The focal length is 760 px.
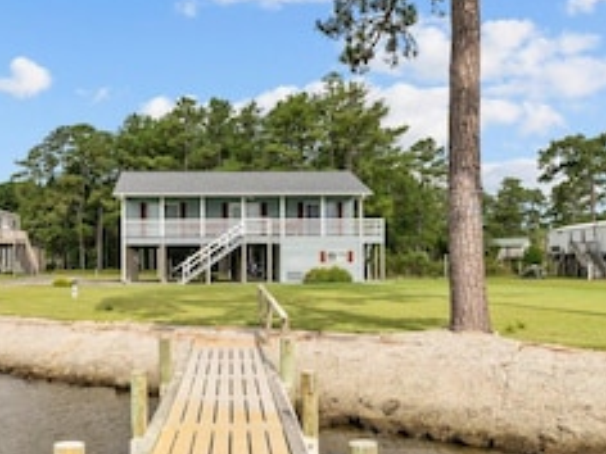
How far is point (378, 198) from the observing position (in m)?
60.4

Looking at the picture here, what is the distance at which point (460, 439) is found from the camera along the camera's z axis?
1399 centimetres

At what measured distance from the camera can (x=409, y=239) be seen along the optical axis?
63899 mm

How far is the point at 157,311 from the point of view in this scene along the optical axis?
25222 mm

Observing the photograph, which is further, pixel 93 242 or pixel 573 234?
pixel 93 242

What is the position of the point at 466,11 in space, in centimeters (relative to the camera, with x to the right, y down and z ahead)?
(349, -473, 1744)

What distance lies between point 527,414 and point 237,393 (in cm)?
546

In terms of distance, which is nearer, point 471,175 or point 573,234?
point 471,175

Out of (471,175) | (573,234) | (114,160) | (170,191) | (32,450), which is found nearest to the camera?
(32,450)

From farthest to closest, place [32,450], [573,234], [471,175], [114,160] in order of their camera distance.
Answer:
[114,160], [573,234], [471,175], [32,450]

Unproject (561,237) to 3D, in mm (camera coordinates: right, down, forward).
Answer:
(19324, 876, 60955)

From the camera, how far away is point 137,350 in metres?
19.2

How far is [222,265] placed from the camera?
150 ft

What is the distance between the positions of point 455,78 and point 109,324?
11.4m

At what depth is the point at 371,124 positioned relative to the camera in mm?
63216

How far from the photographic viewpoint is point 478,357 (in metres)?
15.6

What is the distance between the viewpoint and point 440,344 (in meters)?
16.5

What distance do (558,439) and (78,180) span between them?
6279 cm

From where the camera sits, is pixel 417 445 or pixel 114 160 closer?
pixel 417 445

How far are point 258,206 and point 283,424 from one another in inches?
1448

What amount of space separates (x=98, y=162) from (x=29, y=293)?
37.7 m

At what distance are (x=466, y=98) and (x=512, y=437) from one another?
742 centimetres

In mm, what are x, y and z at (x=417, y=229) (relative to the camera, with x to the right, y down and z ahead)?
(9121, 297, 64695)
